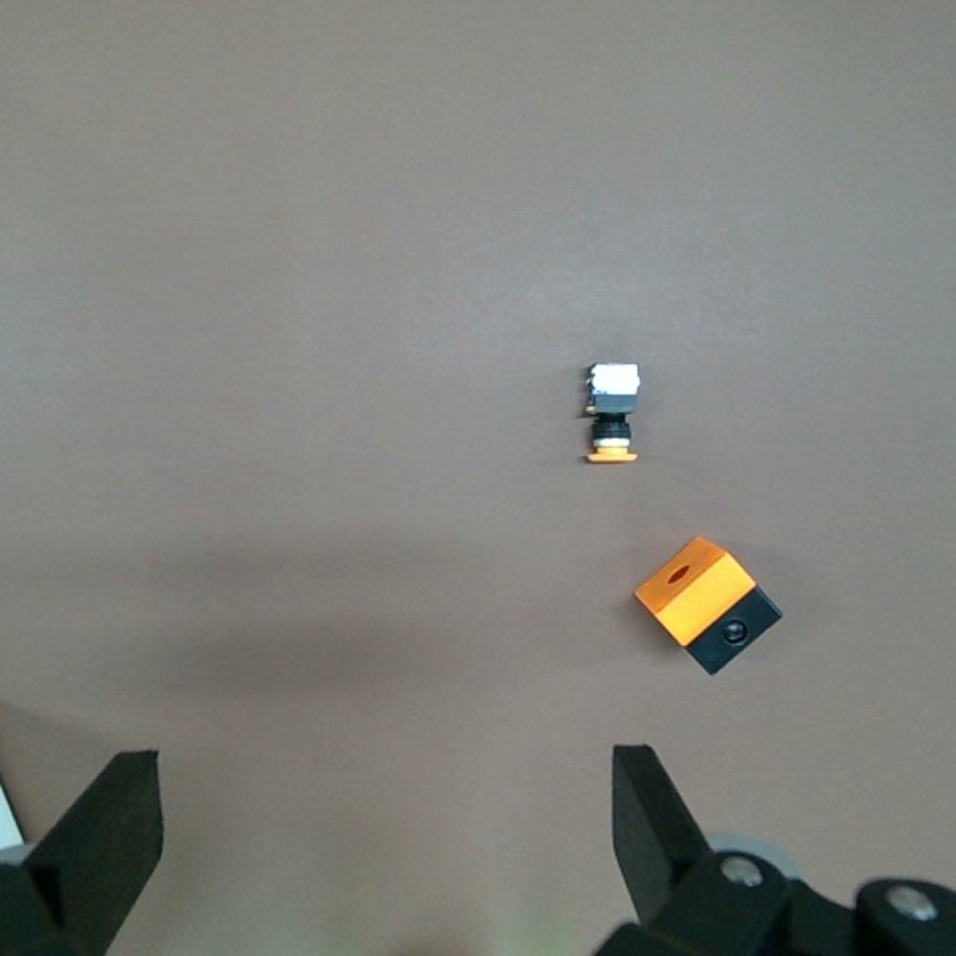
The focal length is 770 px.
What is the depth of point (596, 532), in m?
0.645
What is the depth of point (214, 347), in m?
0.640
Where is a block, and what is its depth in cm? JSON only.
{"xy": [704, 596], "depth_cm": 57.2}
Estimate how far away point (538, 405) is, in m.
0.637
